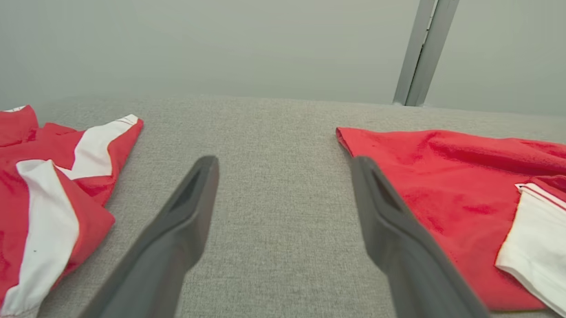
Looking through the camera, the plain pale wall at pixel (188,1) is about sixty-three centimetres away.
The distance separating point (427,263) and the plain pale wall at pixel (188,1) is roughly sixty-nine centimetres.
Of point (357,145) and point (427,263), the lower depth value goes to point (427,263).
